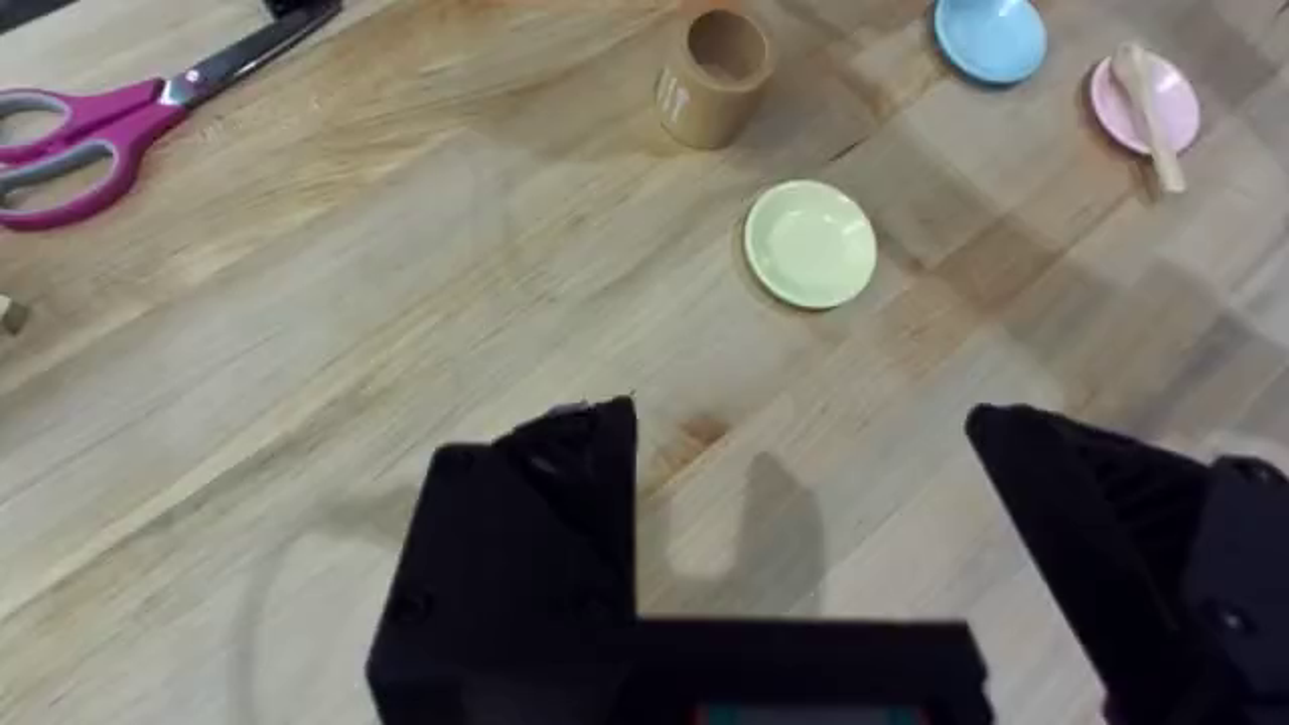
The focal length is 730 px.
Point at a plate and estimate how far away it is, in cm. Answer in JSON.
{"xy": [1112, 93], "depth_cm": 49.1}
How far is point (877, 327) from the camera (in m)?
0.430
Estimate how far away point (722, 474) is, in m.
0.394
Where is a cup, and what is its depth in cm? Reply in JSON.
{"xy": [715, 79], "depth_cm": 39.3}
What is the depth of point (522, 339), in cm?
39.5
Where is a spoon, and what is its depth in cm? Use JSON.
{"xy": [1153, 113], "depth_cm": 48.5}
